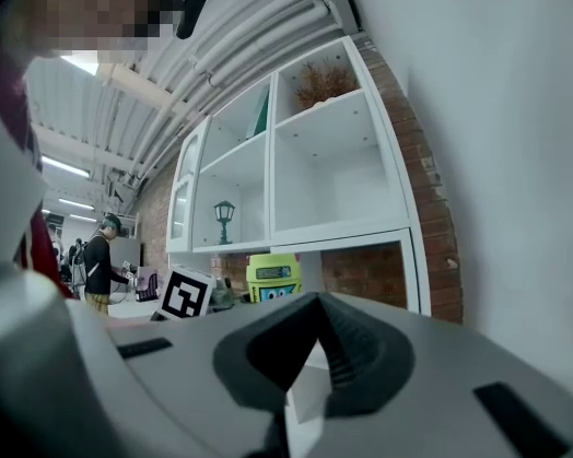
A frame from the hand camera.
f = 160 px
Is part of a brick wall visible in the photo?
Yes, it is.
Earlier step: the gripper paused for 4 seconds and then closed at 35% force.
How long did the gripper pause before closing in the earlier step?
It paused for 4 seconds.
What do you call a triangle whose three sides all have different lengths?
It is called a scalene triangle.
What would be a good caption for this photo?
A gripper's view across a grey surface toward a white wall cabinet in a busy workspace.
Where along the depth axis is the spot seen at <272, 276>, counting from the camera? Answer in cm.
22.6 centimetres
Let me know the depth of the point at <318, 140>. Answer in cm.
46.7 centimetres
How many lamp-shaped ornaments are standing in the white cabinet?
One.
